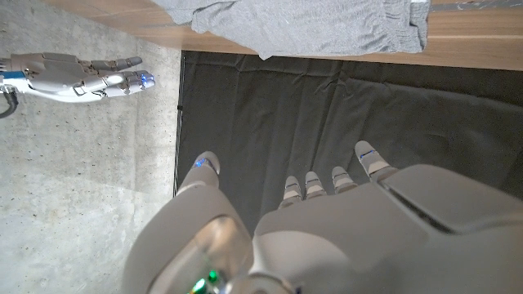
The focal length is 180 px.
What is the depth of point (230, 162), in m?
0.83
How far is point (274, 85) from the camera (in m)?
0.67
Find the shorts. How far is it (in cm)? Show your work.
Position in the image: (310, 25)
Opposite edges: (192, 29), (426, 29)
Span in the image = 426 - 192 = 234 px
Actual span ~ 49.7 cm
Depth = focal length * actual span / span in the image = 180 * 49.7 / 234 = 38.2 cm
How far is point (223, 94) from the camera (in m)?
0.81
